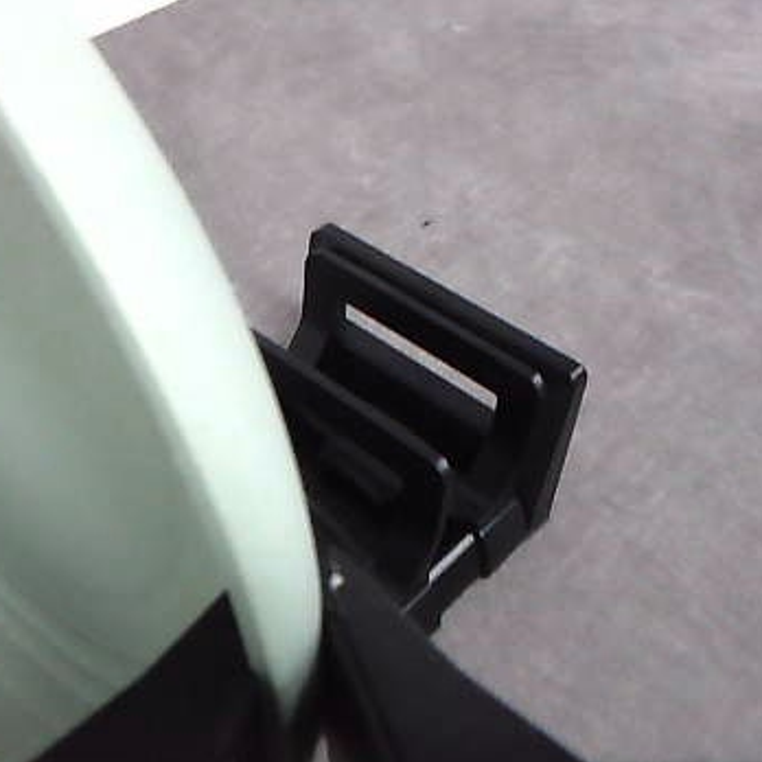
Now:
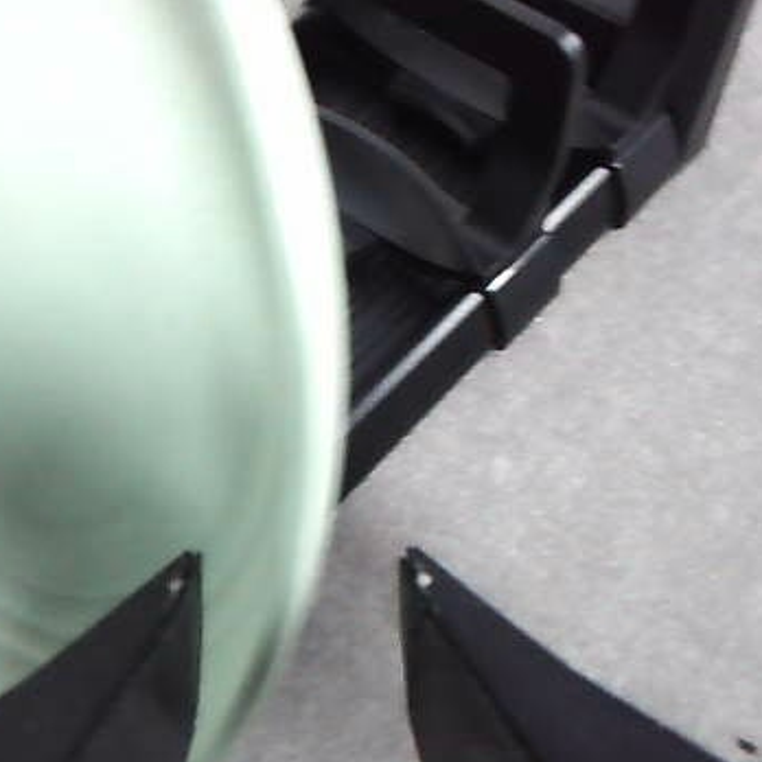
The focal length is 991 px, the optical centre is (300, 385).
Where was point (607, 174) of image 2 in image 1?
[475, 539]
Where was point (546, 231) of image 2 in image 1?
[431, 580]
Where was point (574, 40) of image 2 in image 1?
[443, 463]
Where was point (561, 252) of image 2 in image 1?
[442, 596]
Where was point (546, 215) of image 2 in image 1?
[431, 569]
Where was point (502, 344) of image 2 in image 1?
hidden
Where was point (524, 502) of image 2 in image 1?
out of view
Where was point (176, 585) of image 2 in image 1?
on the gripper
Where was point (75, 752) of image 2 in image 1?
on the gripper
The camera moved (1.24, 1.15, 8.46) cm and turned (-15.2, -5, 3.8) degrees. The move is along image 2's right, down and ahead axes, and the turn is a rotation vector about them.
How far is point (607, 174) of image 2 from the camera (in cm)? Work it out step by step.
Same point in image 1: (475, 539)
Lens distortion: small
With the camera's turn undone = (475, 539) rotated by (15.2, 5, -3.8) degrees = (567, 260)
Disparity in y = 260 - 174 = 86 px
Pixels from centre = 260 - 385 = -125 px
Depth = (focal length * move down - pixels from centre * move ahead) / disparity = (991 * 1.15 - (-125) * 8.46) / 86 = (1139.65 - (-1057.5)) / 86 = 2197.15 / 86 = 25.5 cm
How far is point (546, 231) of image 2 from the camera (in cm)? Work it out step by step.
Same point in image 1: (431, 580)
Lens distortion: small
With the camera's turn undone = (431, 580) rotated by (15.2, 5, -3.8) degrees = (522, 304)
Disparity in y = 304 - 231 = 73 px
Pixels from centre = 304 - 385 = -81 px
Depth = (focal length * move down - pixels from centre * move ahead) / disparity = (991 * 1.15 - (-81) * 8.46) / 73 = (1139.65 - (-685.26)) / 73 = 1824.91 / 73 = 25.0 cm
